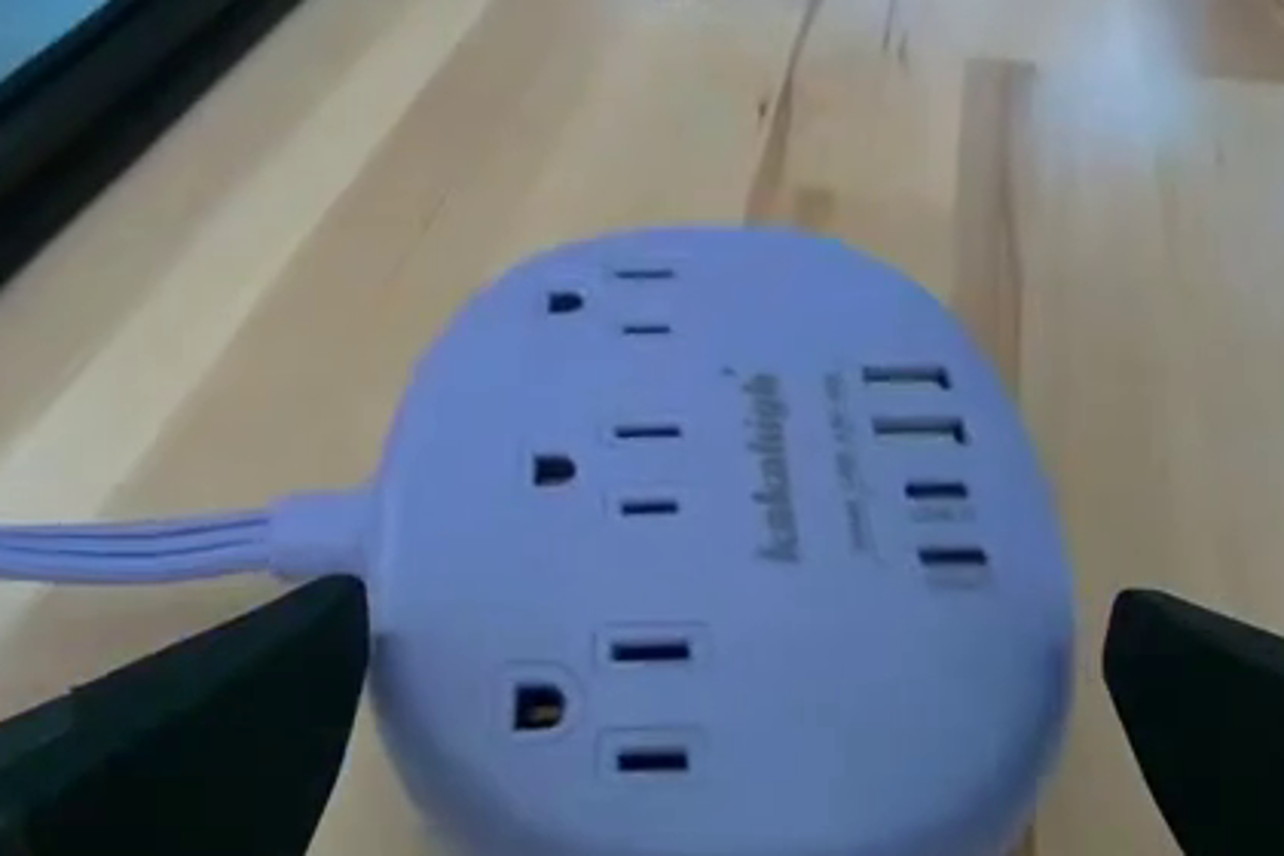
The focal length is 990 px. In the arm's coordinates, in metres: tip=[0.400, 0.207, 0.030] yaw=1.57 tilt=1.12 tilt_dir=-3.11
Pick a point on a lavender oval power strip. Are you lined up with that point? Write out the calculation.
Lavender oval power strip: pixel (723, 551)
Where the gripper would land if lowered straight down: (744, 630)
Error right in the image ≈ -0.001 m
Error up in the image ≈ 0.010 m
Image right, in the arm's axes = (cos(yaw), sin(yaw)) = (cos(1.57), sin(1.57)) = (0.001, 1.000)
Image up, in the arm's axes = (-sin(yaw), cos(yaw)) = (-1.000, 0.001)
Move = error right × image right + error up × image up = -0.001 × (0.001, 1.000) + 0.010 × (-1.000, 0.001) = (-0.010, -0.001) m
New position = tip + move = (0.400, 0.207) + (-0.010, -0.001) = (0.390, 0.206) m
Length of the move = √((-0.010)² + (-0.001)²) = 0.010 m
Lined up (within 0.02 m)? 0.010 < 0.02, so yes
